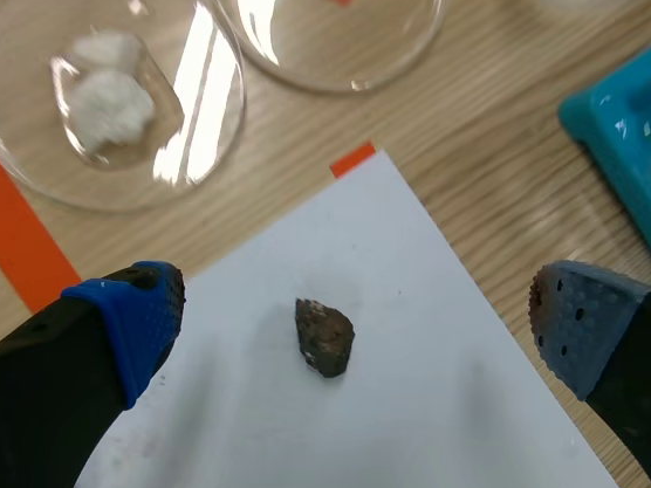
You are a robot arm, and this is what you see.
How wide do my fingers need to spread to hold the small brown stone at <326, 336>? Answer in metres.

0.018m.

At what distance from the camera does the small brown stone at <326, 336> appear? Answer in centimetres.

14.9cm.

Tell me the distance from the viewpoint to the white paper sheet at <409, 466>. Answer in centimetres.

16.9cm.

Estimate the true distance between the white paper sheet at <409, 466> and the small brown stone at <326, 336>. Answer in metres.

0.062m.

